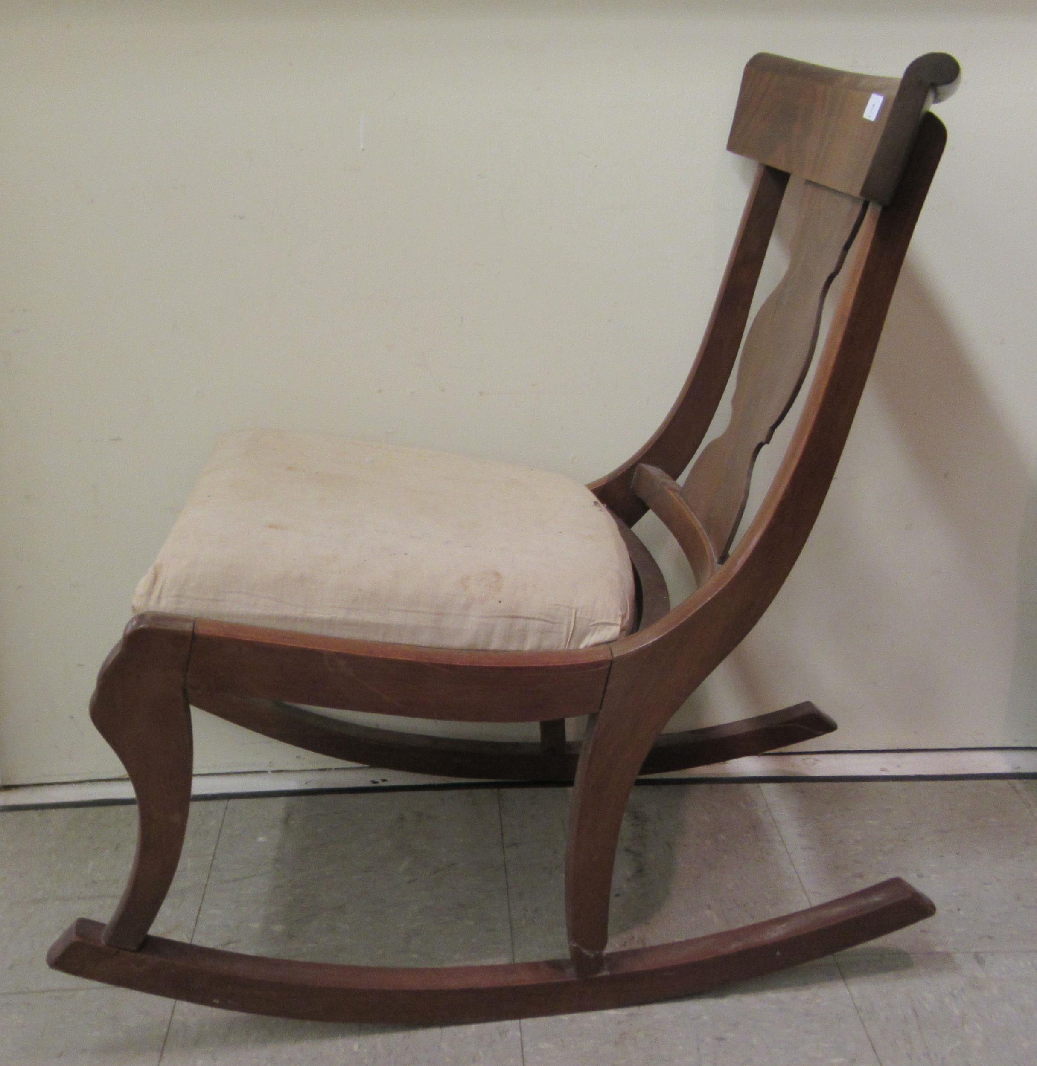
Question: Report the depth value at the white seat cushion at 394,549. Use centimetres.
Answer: That's 139 cm.

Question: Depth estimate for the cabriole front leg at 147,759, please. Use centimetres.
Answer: Estimated at 139 cm.

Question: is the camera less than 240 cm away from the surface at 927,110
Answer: yep

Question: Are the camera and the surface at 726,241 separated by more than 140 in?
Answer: nope

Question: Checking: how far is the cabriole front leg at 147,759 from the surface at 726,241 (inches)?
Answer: I get 31 in.

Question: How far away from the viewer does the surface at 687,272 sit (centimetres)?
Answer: Maybe 167 cm.

